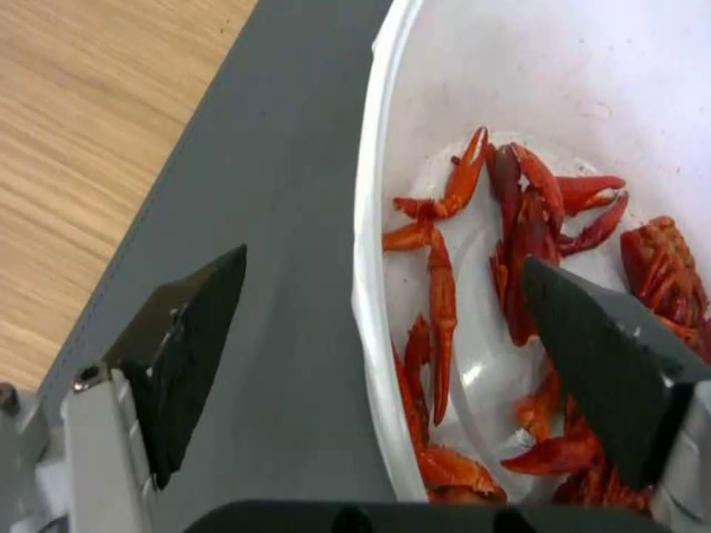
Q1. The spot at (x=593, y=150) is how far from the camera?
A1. 8.2 inches

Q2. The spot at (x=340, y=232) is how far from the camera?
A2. 7.8 inches

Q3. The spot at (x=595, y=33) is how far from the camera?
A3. 7.1 inches

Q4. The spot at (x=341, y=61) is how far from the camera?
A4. 9.1 inches

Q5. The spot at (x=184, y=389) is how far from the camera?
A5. 3.5 inches

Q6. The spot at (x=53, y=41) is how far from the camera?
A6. 7.9 inches

